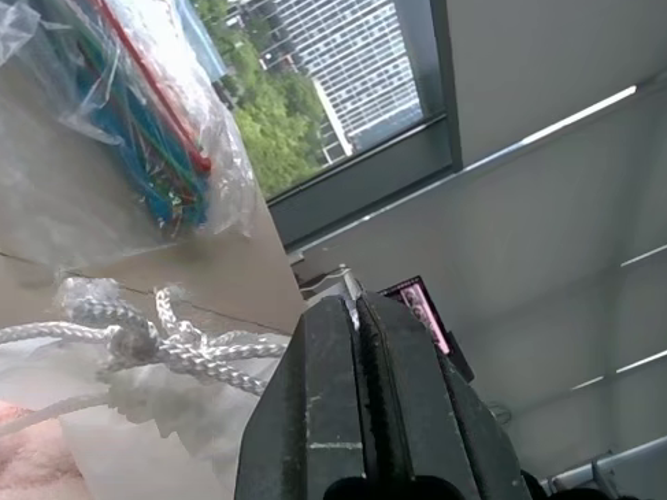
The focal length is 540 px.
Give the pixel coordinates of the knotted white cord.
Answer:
(125,347)

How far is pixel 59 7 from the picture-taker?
0.29 meters

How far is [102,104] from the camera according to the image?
0.32m

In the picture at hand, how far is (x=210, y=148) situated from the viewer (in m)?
0.45

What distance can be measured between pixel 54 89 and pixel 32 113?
0.03 m

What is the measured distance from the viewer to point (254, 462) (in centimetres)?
6.1

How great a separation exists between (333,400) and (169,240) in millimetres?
369

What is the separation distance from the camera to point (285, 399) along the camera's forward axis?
68 millimetres

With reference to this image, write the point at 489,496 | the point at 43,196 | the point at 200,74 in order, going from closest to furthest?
the point at 489,496 → the point at 43,196 → the point at 200,74

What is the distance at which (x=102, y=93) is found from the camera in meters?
0.32

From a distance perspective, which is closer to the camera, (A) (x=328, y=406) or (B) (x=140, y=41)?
(A) (x=328, y=406)

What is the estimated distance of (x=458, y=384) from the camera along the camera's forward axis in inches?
2.85

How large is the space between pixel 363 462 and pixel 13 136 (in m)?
0.27

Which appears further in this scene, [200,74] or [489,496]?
[200,74]

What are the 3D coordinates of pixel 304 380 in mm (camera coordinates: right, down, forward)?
(-4, 17, 70)

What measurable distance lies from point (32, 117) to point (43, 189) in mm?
42

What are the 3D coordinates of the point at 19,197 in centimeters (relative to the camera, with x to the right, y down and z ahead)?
(-15.0, -2.5, 25.0)

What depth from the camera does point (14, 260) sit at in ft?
0.76
